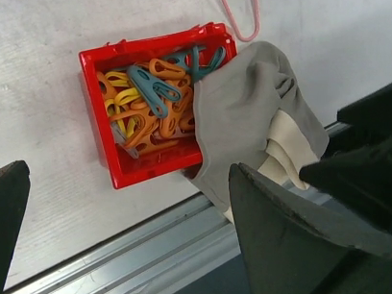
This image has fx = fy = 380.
**Question:** right shift needed to reach the red bin at 155,167?
**Answer:** Yep

**Question:** From where this photo was taken, how far away is the red bin at 155,167? Give it in cm. A rough figure will do.
**Answer:** Roughly 33 cm

